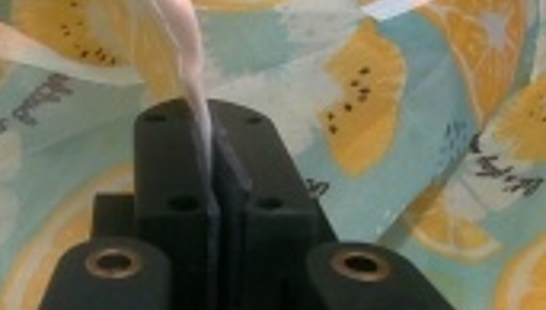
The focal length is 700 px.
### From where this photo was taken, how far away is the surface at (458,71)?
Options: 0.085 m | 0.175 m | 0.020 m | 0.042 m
0.175 m

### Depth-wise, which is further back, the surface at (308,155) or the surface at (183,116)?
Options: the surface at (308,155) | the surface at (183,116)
the surface at (308,155)

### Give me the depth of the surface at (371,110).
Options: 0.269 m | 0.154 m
0.154 m

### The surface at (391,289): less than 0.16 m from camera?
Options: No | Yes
Yes

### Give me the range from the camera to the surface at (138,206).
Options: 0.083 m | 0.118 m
0.083 m

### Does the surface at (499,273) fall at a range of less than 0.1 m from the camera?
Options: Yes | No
No

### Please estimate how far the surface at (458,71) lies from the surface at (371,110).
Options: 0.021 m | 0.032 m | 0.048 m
0.032 m

